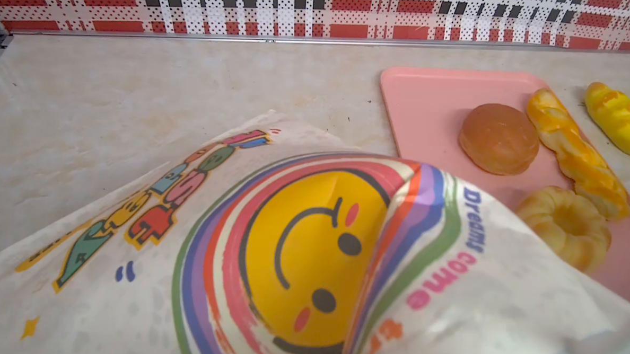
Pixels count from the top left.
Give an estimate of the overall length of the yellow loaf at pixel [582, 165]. 0.184 meters
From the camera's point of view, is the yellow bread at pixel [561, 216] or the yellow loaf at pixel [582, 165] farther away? the yellow loaf
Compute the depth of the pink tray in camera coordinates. 0.508 meters
